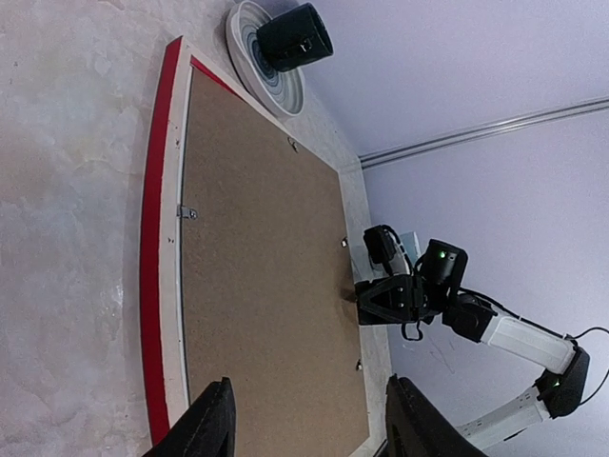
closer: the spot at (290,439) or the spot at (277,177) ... The spot at (290,439)
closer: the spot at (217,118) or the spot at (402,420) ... The spot at (402,420)
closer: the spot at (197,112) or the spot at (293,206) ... The spot at (197,112)
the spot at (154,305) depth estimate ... 19 centimetres
